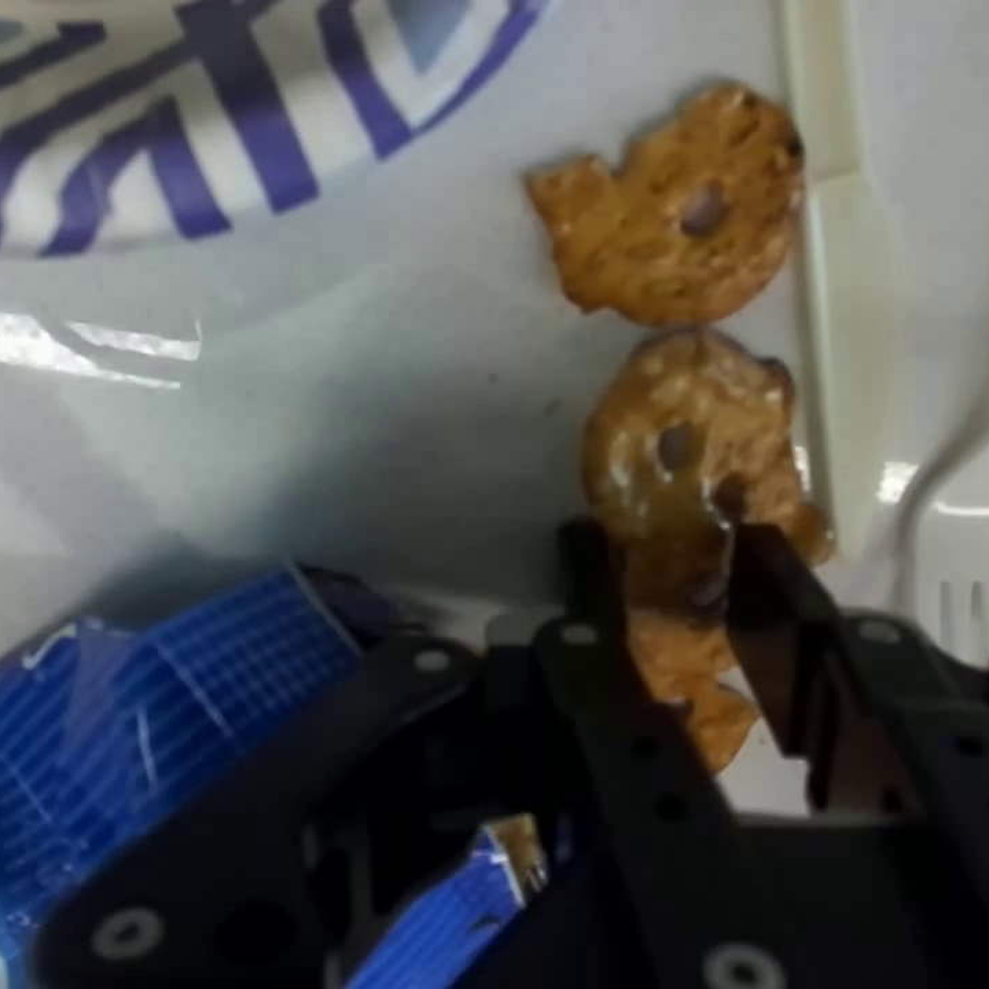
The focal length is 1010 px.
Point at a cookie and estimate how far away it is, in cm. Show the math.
Location: (675, 228)
Endpoints: (560, 278), (802, 163)
Size in the image = sqrt((802 - 560)^2 + (278 - 163)^2) = 268 px
Real size ≈ 4.1 cm
Depth = focal length * real size / size in the image = 1010 * 4.1 / 268 = 15.5 cm
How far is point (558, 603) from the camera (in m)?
0.179
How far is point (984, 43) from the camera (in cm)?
15.8
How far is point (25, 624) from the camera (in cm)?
16.3
